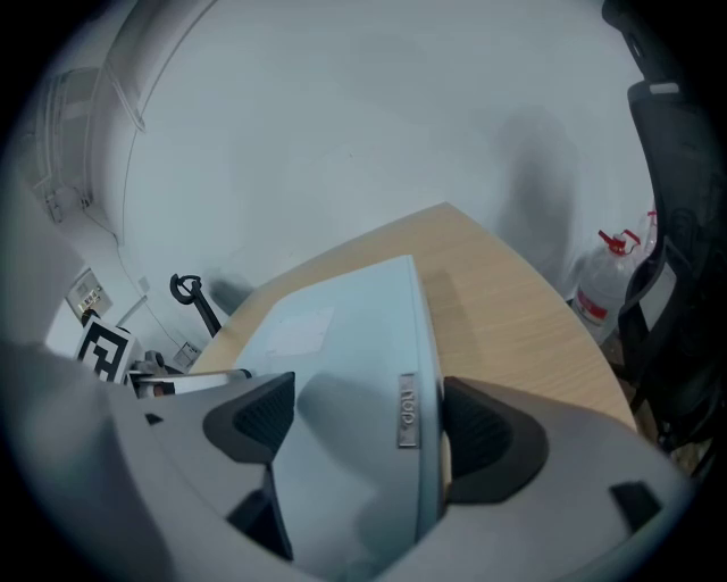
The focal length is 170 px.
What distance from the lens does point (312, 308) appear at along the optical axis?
5.96 inches

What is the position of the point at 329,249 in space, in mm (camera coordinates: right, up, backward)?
(-142, 165, -673)

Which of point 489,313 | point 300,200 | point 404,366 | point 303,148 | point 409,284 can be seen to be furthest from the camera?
point 300,200

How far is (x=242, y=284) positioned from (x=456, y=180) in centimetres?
114.5

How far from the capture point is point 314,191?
534 millimetres

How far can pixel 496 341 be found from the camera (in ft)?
0.460

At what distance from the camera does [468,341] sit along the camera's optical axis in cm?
15.7

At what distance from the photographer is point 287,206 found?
0.577 m

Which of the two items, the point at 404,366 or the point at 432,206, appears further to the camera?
the point at 432,206

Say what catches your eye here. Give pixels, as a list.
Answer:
- small metal tag (408,413)

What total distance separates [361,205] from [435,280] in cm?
41.6

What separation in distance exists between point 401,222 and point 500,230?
1.194ft

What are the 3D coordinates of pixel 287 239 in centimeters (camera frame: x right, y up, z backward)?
(-32.2, 21.3, -66.6)

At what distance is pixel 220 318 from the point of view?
1.206 meters

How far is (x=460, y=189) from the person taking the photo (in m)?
0.454

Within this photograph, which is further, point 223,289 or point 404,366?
point 223,289

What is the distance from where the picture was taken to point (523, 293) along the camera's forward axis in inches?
6.19

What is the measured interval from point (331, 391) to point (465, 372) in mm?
122
